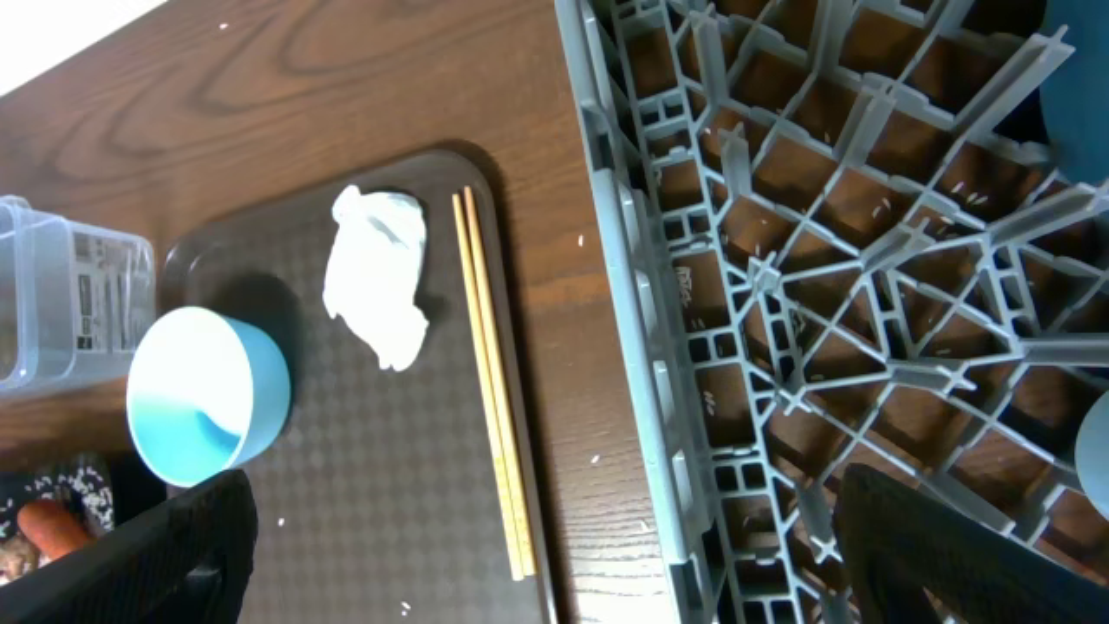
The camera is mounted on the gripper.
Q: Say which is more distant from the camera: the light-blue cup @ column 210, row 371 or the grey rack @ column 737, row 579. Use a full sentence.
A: Between the light-blue cup @ column 210, row 371 and the grey rack @ column 737, row 579, the greater distance from the camera belongs to the light-blue cup.
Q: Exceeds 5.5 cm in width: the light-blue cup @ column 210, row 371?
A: yes
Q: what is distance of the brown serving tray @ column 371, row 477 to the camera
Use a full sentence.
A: The range from the camera to the brown serving tray @ column 371, row 477 is 0.376 m.
